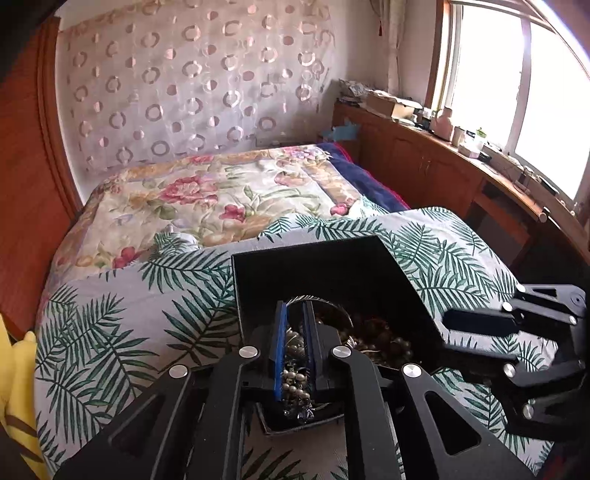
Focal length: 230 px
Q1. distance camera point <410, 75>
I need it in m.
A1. 1.315m

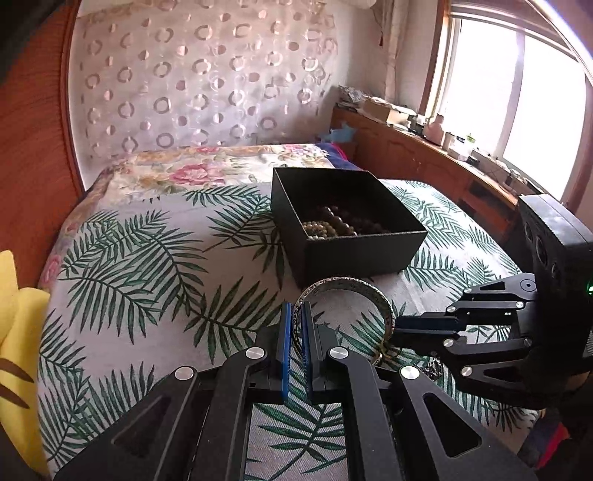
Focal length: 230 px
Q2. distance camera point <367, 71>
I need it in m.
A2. 1.682m

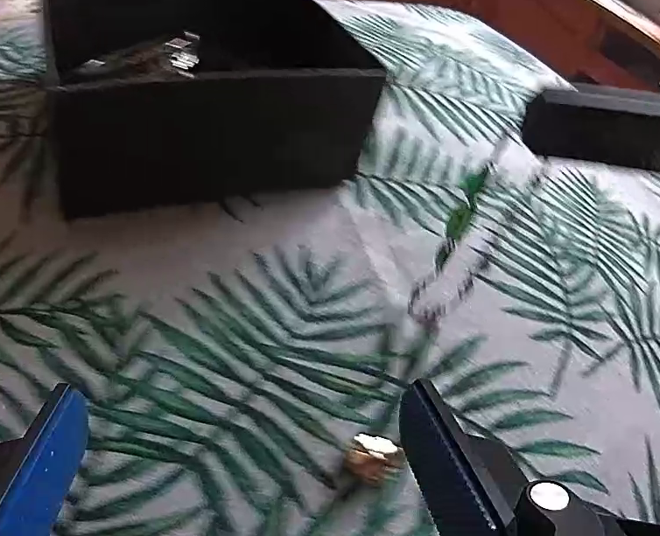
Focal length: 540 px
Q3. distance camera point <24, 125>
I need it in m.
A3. 0.209m

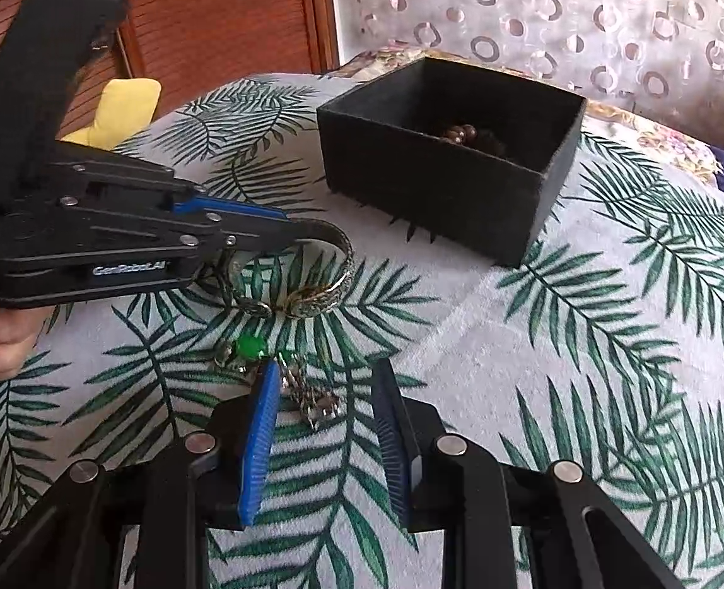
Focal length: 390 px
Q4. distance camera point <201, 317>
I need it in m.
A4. 0.174m

